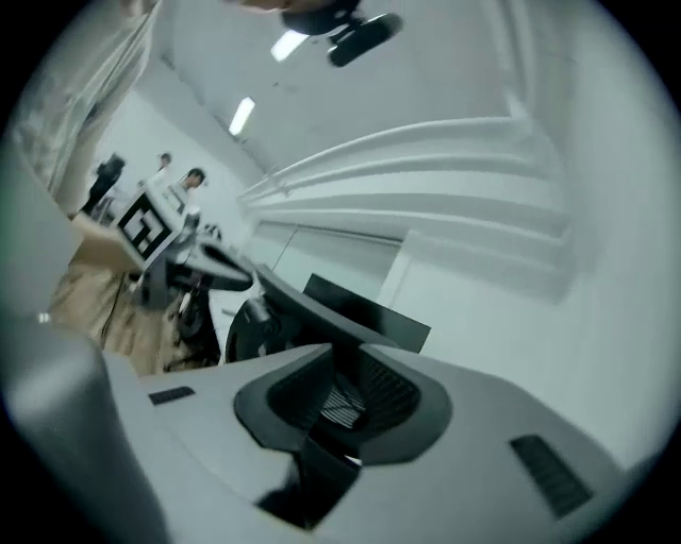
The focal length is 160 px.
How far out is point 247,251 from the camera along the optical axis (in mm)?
2927

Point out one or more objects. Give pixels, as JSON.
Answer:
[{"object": "backrest", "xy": [286, 299]}]
